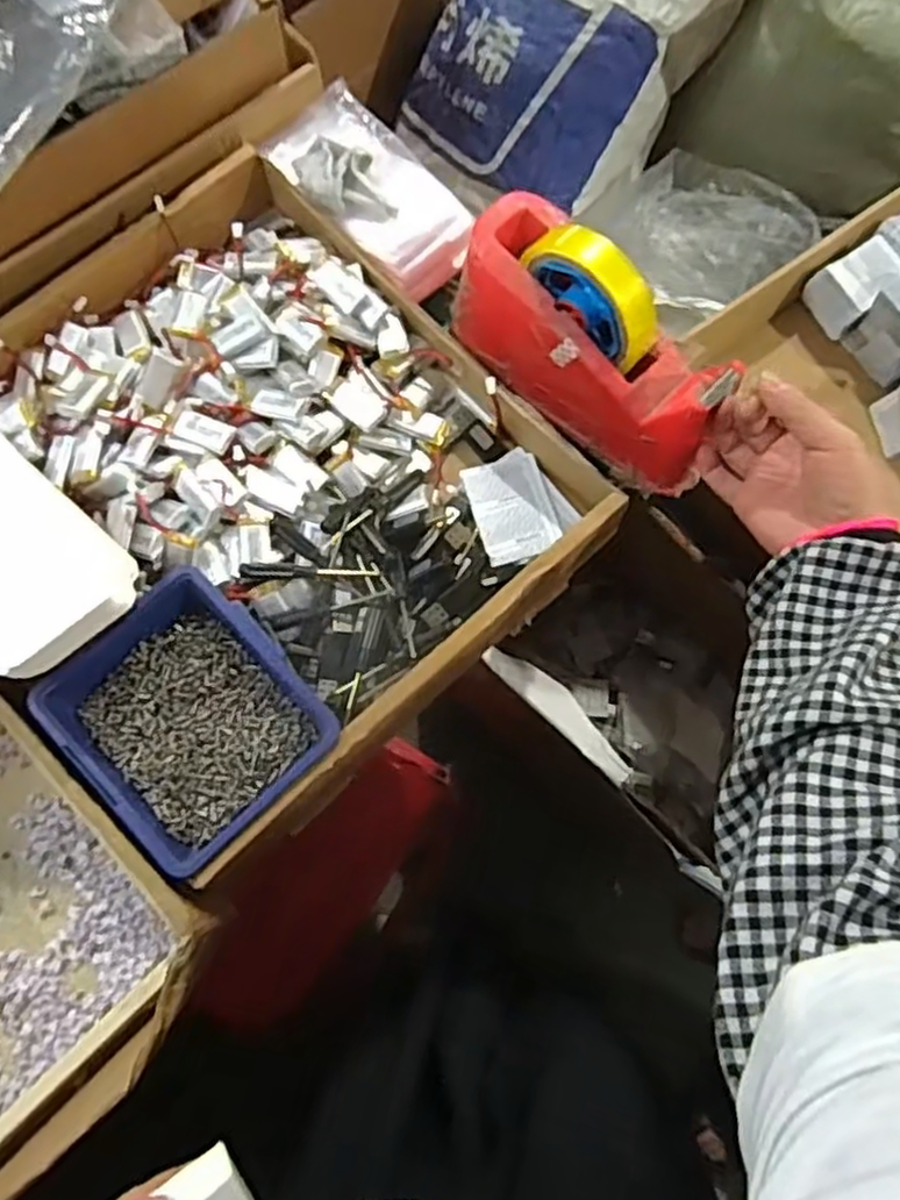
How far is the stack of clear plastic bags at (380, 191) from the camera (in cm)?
60.2
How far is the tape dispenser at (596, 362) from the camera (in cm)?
53.7
